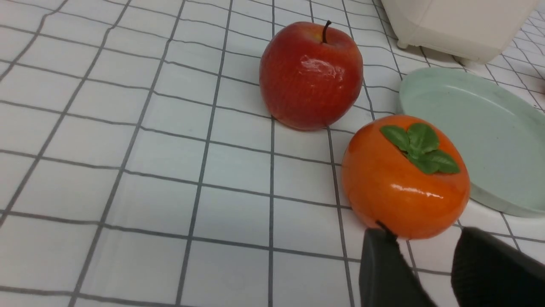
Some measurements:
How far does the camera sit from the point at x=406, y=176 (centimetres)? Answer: roughly 21.9 centimetres
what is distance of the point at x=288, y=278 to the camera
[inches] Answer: roughly 8.5 inches
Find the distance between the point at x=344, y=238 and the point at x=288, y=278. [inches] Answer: roughly 2.0 inches
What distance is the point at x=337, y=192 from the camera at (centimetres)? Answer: roughly 27.0 centimetres
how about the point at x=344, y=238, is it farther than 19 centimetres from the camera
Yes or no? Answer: yes
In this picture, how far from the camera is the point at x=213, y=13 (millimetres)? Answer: roughly 394 millimetres
